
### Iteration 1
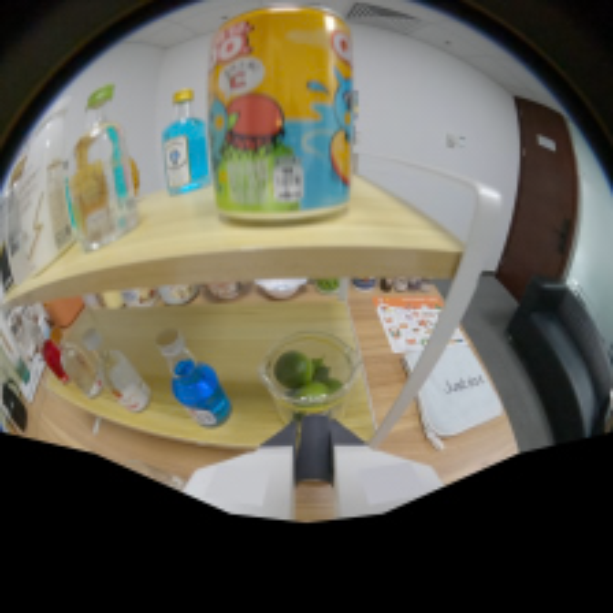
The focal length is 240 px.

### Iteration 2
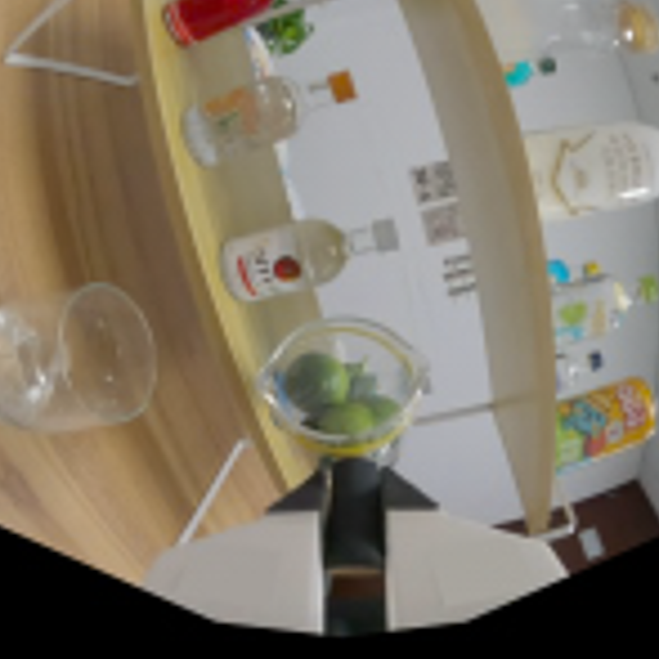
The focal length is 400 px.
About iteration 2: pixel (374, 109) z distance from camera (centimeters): 174.0
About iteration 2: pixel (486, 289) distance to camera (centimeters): 29.4
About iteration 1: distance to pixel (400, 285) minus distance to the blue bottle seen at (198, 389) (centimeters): 45.5
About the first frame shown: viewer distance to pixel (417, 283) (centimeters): 60.0
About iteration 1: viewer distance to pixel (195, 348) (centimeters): 25.5
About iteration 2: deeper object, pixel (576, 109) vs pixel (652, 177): pixel (576, 109)
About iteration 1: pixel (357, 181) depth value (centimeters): 17.0
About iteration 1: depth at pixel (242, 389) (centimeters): 21.6
